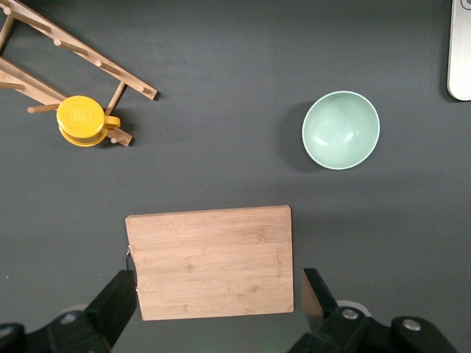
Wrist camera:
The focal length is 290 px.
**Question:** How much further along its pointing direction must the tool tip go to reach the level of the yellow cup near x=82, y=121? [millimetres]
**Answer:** Approximately 285 millimetres.

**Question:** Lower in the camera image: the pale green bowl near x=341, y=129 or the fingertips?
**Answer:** In the camera image, the fingertips appear lower than the pale green bowl near x=341, y=129.

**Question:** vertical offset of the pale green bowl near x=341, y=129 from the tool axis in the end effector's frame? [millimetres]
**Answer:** The up/down offset of the pale green bowl near x=341, y=129 from the tool axis, in the gripper frame, is 122 millimetres up.

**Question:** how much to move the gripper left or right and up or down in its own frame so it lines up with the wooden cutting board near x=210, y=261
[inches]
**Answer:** Move the gripper 1.9 inches left and 5.6 inches down.

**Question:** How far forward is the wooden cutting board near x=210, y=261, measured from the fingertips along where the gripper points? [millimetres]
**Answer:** About 411 millimetres, forward only.

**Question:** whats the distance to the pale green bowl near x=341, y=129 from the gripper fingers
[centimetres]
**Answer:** The gap is 44.5 centimetres.

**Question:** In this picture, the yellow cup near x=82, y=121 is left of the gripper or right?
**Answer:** Left, that's it.

